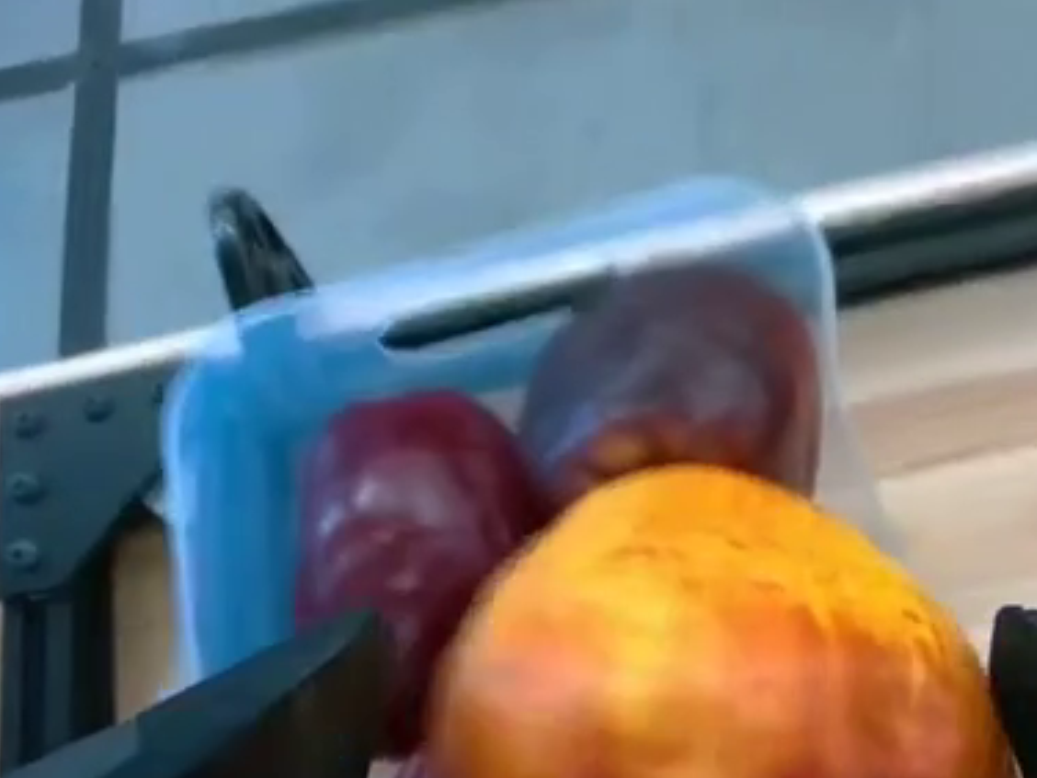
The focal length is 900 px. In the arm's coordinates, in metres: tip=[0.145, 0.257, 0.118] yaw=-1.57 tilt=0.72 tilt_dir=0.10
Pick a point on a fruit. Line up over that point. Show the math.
Fruit: at (674, 379)
Going straight down, the gripper lands at: (694, 644)
Offset right in the picture ≈ -0.002 m
Offset up in the picture ≈ 0.046 m
Picture right, in the arm's axes = (cos(yaw), sin(yaw)) = (cos(-1.57), sin(-1.57)) = (0.001, -1.000)
Picture up, in the arm's axes = (-sin(yaw), cos(yaw)) = (1.000, 0.001)
Move = offset right × picture right + offset up × picture up = -0.002 × (0.001, -1.000) + 0.046 × (1.000, 0.001) = (0.046, 0.002) m
Goal = tip + move = (0.145, 0.257) + (0.046, 0.002) = (0.191, 0.259) m
Distance to move = √(0.046² + 0.002²) = 0.046 m
Lined up before moving (within 0.02 m)? 0.046 ≥ 0.02, so no
